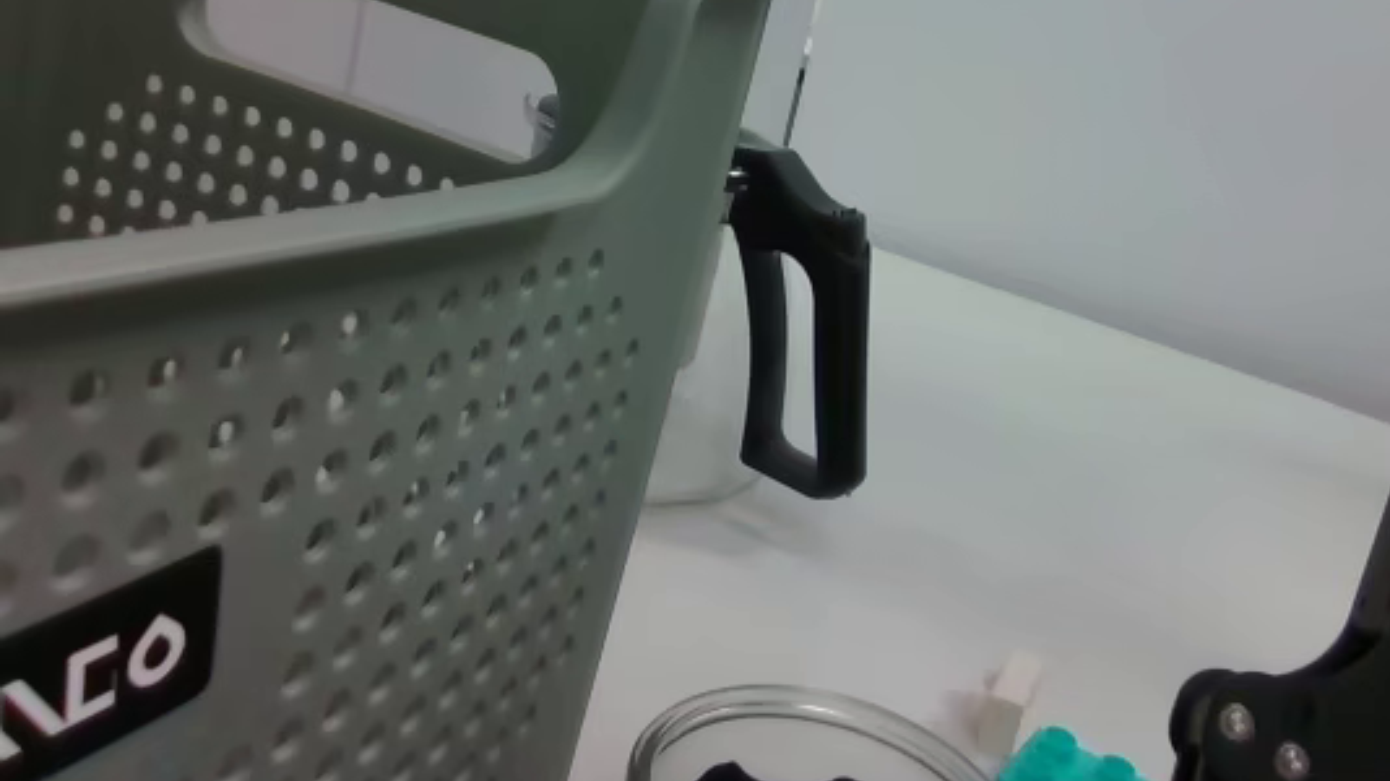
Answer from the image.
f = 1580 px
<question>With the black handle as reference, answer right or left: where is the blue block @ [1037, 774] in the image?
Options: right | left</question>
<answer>right</answer>
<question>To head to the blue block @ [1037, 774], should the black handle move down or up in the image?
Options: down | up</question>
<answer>down</answer>
